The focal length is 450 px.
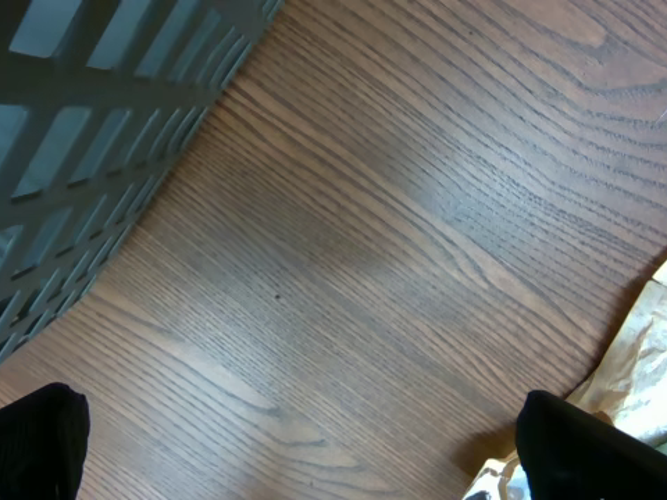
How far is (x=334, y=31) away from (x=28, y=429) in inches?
9.21

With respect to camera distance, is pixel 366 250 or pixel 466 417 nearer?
pixel 366 250

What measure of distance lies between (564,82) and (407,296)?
143 millimetres

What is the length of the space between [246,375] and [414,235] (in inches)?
5.65

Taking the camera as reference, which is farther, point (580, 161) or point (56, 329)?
point (56, 329)

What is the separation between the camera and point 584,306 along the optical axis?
272 millimetres

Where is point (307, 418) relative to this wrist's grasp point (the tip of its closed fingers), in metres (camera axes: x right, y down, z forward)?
(-0.009, 0.080, 0.208)

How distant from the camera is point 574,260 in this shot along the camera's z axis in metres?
0.266

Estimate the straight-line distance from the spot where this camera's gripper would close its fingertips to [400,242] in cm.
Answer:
18.6

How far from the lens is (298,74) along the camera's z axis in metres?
0.252

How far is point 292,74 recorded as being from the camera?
25.2cm

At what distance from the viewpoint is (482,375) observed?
0.287 m

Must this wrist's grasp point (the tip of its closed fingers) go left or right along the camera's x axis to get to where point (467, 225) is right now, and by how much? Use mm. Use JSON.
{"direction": "right", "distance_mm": 85}

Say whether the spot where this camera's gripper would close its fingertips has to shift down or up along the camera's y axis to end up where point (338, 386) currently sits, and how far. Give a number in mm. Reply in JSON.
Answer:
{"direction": "down", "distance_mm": 56}

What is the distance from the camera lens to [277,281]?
0.281m

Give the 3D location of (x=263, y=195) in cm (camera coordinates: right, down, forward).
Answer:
(-4.2, -3.3, 26.9)

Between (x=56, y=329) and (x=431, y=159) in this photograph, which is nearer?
(x=431, y=159)

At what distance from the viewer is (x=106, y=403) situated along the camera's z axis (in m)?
0.313

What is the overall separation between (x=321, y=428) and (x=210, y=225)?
155 millimetres

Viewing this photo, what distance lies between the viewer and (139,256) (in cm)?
28.4

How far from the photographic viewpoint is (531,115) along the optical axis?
0.819 feet

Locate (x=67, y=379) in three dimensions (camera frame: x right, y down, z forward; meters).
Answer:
(-0.193, 0.094, 0.311)

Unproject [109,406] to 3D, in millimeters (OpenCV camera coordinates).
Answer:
(-162, 113, 313)

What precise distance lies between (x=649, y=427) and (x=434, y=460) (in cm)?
12.2

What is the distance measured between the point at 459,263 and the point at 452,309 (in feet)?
0.094
